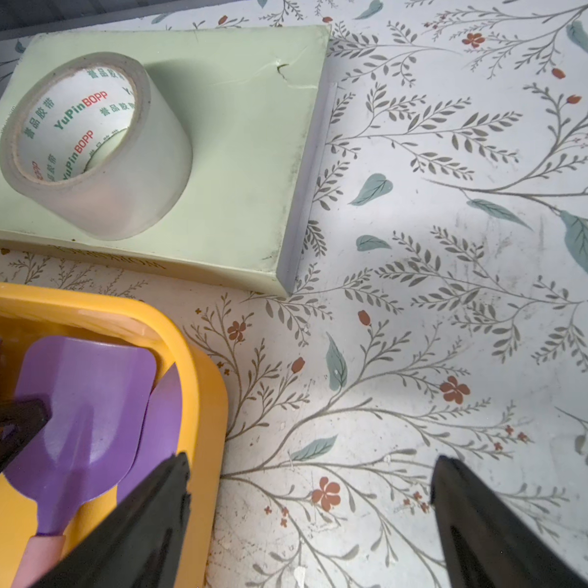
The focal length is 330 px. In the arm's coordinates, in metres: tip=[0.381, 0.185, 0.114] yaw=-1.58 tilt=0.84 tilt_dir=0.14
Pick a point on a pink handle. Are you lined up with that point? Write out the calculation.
Pink handle: pixel (46, 546)
Going straight down, the gripper lands at: (346, 450)
Offset right in the picture: about -0.167 m
Offset up in the picture: about -0.047 m
Picture right, in the arm's axes = (cos(yaw), sin(yaw)) = (cos(-1.58), sin(-1.58)) = (-0.009, -1.000)
Picture up, in the arm's axes = (-sin(yaw), cos(yaw)) = (1.000, -0.009)
Move = offset right * picture right + offset up * picture up = -0.167 * (-0.009, -1.000) + (-0.047) * (1.000, -0.009) = (-0.045, 0.167) m
Target = tip + move = (0.381, 0.185) + (-0.045, 0.167) = (0.336, 0.352) m
Distance to move = sqrt((-0.045)^2 + 0.167^2) = 0.173 m
Lined up (within 0.02 m)? 0.173 >= 0.02, so no
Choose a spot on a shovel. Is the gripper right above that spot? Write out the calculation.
Shovel: pixel (91, 380)
Going straight down, the gripper lands at: (346, 450)
Offset right in the picture: about -0.155 m
Offset up in the picture: about 0.037 m
Picture right, in the arm's axes = (cos(yaw), sin(yaw)) = (cos(-1.58), sin(-1.58)) = (-0.009, -1.000)
Picture up, in the arm's axes = (-sin(yaw), cos(yaw)) = (1.000, -0.009)
Move = offset right * picture right + offset up * picture up = -0.155 * (-0.009, -1.000) + 0.037 * (1.000, -0.009) = (0.038, 0.155) m
Target = tip + move = (0.381, 0.185) + (0.038, 0.155) = (0.419, 0.340) m
Distance to move = sqrt(0.038^2 + 0.155^2) = 0.160 m
Lined up (within 0.02 m)? 0.160 >= 0.02, so no
